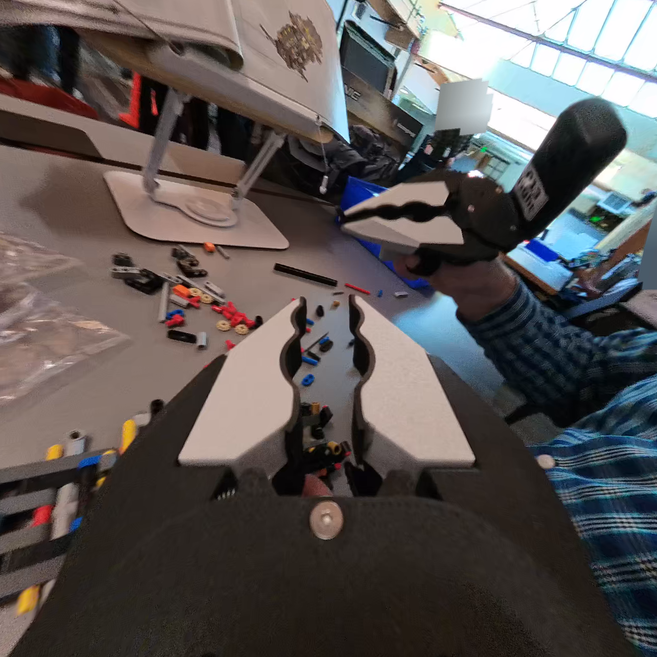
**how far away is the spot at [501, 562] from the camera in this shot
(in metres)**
The camera is 0.044 metres from the spot at [501, 562].

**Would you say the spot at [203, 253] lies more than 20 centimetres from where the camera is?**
Yes.

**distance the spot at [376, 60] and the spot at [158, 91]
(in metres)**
roughly 1.541 metres

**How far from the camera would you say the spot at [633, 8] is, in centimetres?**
About 377.9 centimetres from the camera.

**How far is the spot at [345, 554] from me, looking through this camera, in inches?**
The spot at [345, 554] sits about 1.8 inches away.

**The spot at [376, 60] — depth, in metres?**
0.819 metres.

